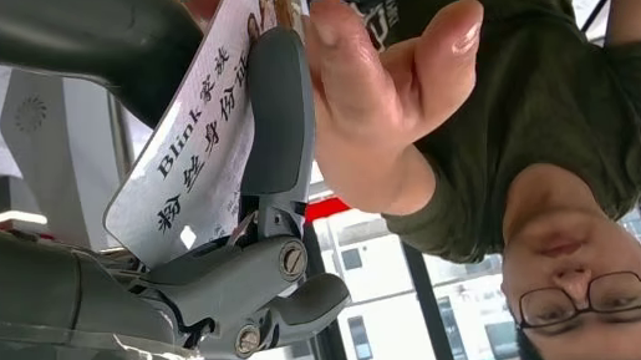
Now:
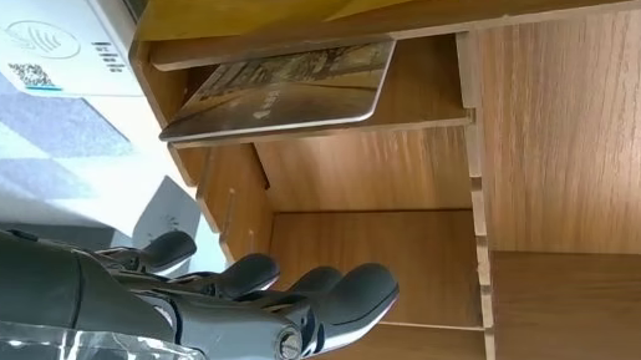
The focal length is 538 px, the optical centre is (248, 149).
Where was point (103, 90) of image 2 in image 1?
out of view
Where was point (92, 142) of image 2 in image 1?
out of view
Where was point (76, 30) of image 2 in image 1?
out of view
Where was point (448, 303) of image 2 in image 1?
out of view
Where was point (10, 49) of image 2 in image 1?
out of view
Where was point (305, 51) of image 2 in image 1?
out of view
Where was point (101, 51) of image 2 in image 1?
out of view
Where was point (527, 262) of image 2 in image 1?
out of view
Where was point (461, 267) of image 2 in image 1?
out of view
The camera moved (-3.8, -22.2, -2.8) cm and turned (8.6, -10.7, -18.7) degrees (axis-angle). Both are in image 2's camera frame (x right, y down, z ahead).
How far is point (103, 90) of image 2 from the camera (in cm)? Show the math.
Match in image 1: out of view, so can't triangulate
Depth ≈ 26.7 cm
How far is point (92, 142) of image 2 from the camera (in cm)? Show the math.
Match in image 1: out of view, so can't triangulate
Depth ≈ 223.9 cm
